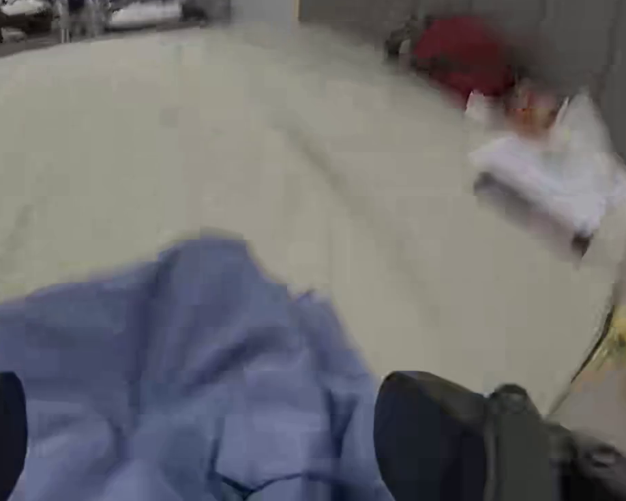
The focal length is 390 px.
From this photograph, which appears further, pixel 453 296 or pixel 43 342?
pixel 453 296

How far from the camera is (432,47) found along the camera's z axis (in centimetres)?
75.4

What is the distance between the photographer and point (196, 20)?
2163mm

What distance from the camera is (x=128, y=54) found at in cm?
72.7

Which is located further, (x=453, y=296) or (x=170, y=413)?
(x=453, y=296)

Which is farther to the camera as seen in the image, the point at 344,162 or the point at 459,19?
the point at 459,19

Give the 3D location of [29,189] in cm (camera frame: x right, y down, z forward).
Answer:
(-27.8, -5.6, 30.8)

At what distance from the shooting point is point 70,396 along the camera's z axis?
17.1 cm

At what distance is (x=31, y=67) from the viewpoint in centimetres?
59.9

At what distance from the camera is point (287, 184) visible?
0.405 metres

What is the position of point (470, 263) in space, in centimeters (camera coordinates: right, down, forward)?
(15.4, 1.6, 36.8)

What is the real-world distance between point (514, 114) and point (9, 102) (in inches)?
36.16

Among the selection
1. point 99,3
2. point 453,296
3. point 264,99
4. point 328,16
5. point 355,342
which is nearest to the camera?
point 355,342

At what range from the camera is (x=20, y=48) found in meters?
2.248

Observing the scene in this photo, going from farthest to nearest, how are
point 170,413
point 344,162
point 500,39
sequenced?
point 500,39 > point 344,162 > point 170,413

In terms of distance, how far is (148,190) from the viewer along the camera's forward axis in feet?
1.146

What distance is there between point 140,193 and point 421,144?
413mm

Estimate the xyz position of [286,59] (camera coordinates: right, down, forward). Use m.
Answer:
(-0.043, -0.430, 0.809)

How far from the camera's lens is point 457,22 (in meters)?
0.728

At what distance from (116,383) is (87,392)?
0.055 ft

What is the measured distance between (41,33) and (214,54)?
3.148 meters

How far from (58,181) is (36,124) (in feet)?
0.572

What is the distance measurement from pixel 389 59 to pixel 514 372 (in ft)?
2.644
